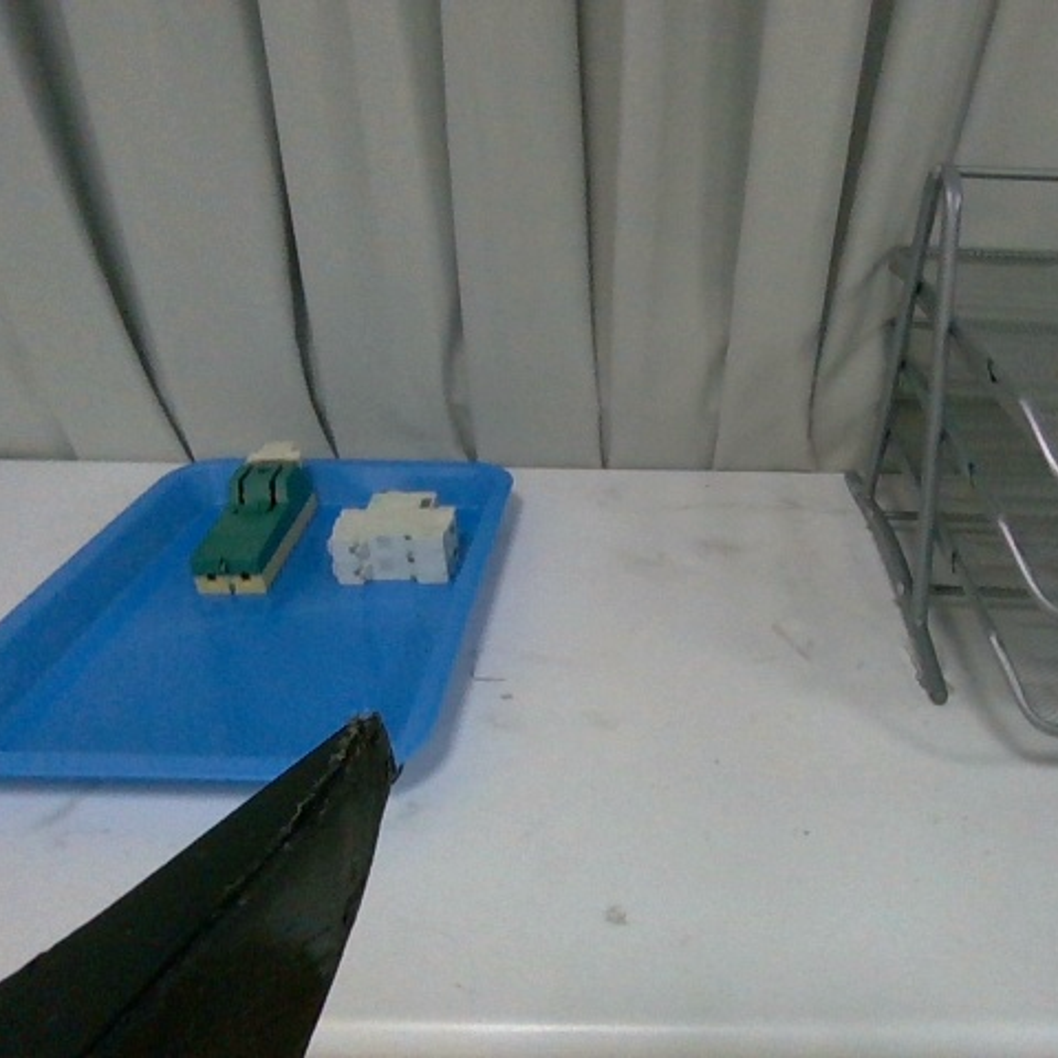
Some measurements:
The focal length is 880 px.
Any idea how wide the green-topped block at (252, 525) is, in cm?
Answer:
5.6
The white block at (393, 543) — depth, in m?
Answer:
0.571
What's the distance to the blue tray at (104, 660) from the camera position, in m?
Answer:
0.515
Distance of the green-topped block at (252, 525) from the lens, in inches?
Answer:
23.3
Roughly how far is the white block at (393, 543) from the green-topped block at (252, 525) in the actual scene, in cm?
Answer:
10.4
